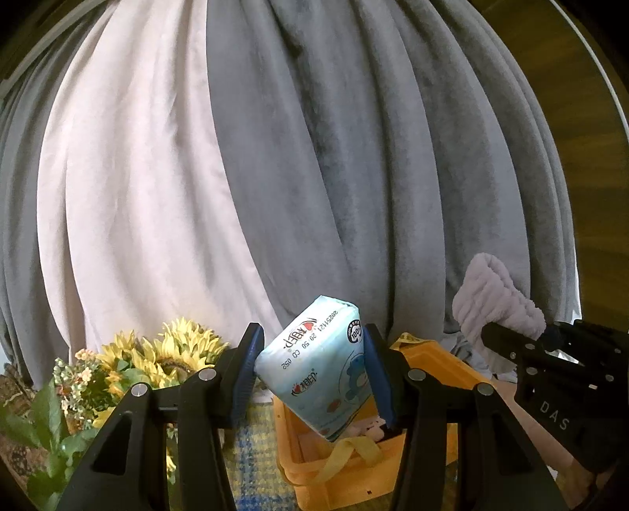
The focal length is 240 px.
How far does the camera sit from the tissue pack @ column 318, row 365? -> about 3.7 inches
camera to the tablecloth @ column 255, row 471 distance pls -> about 11.2 inches
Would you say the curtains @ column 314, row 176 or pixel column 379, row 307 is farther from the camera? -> pixel column 379, row 307
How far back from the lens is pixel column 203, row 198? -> about 14.4 inches
